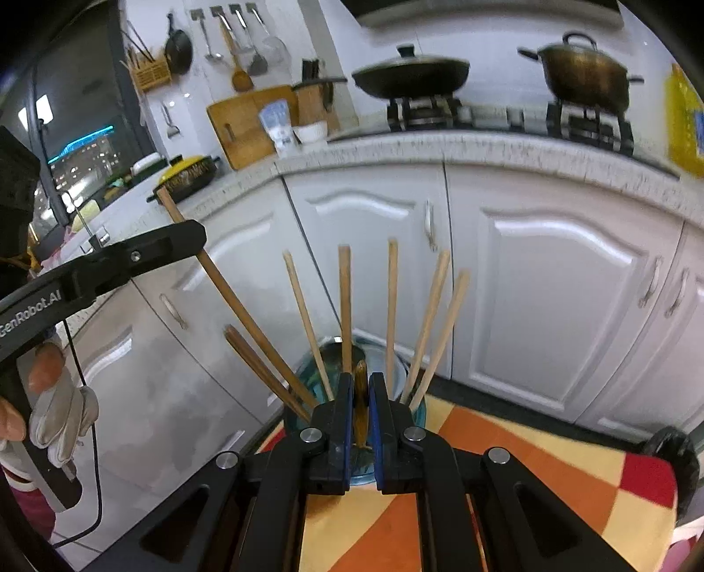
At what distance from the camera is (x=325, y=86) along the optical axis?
69.9cm

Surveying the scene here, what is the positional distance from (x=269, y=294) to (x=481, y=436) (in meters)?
0.655

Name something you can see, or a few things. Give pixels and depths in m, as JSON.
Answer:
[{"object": "worktop", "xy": [440, 150], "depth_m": 0.359}, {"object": "glossy brown utensil handle", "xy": [362, 396], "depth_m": 0.123}, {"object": "holder", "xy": [396, 365], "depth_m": 0.221}, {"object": "cabinet doors", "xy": [550, 299], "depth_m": 0.424}, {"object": "smooth printed cloth", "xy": [539, 456], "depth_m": 0.225}]

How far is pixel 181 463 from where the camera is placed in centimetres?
61.9

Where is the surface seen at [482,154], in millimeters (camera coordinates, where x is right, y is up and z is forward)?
(191, 236, 322)

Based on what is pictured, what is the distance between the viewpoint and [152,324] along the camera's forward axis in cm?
50.0

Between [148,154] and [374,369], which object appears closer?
[374,369]

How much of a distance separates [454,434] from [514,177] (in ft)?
1.258

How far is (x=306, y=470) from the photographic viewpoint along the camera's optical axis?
0.070m

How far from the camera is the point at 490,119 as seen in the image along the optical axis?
418mm

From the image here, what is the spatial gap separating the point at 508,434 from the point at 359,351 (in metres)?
0.213

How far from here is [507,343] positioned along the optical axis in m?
0.571

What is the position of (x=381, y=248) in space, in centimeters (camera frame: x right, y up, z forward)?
(6.4, 15.3, 63.5)

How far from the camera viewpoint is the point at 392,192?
0.502 meters

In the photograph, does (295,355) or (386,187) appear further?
(295,355)

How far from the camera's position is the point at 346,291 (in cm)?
20.1

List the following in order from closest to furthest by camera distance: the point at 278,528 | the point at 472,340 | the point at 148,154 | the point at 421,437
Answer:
the point at 278,528 → the point at 421,437 → the point at 472,340 → the point at 148,154

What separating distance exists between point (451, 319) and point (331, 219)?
0.588 m
